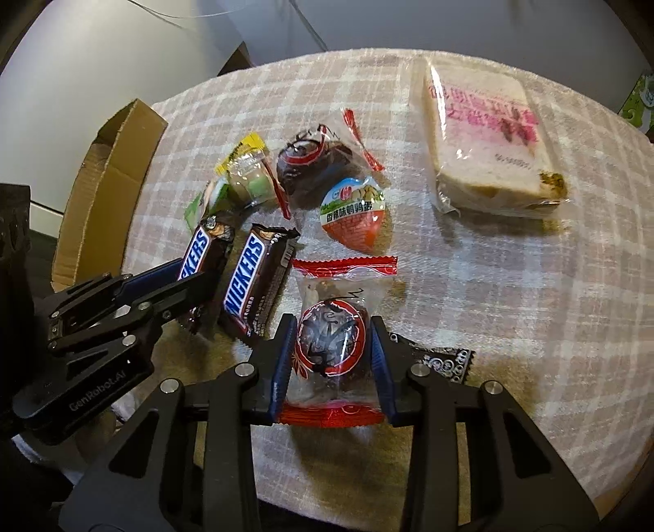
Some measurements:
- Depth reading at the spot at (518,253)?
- 117 millimeters
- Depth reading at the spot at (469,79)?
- 111 millimeters
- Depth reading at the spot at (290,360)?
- 94 millimeters
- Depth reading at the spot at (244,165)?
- 150 millimeters
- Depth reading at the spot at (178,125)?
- 241 millimeters
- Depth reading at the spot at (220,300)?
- 161 millimeters
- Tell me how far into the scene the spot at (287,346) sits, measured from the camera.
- 92 millimeters
